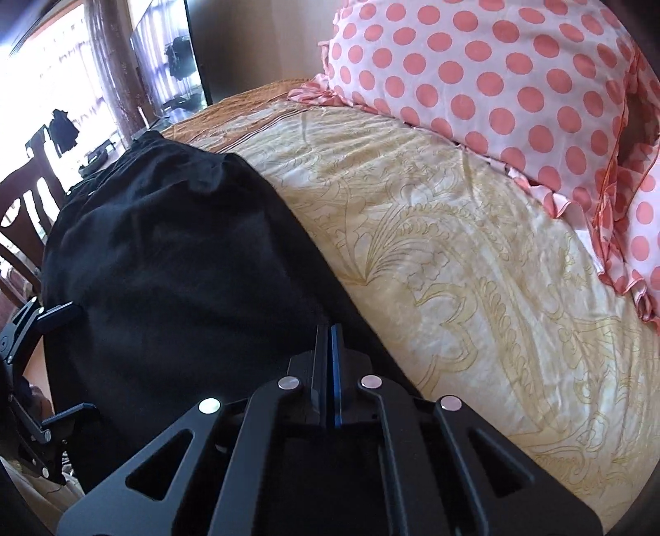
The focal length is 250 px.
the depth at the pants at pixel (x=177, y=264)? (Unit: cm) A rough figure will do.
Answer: 15 cm
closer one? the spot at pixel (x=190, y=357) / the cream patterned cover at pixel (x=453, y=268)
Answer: the spot at pixel (x=190, y=357)
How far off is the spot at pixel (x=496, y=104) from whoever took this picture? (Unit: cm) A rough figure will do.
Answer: 17 cm
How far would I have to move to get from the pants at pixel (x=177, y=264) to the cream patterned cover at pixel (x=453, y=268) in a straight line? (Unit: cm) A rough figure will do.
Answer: 18 cm
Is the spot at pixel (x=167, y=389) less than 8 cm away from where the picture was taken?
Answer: no
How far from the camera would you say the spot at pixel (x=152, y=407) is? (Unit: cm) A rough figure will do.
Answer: 10 cm
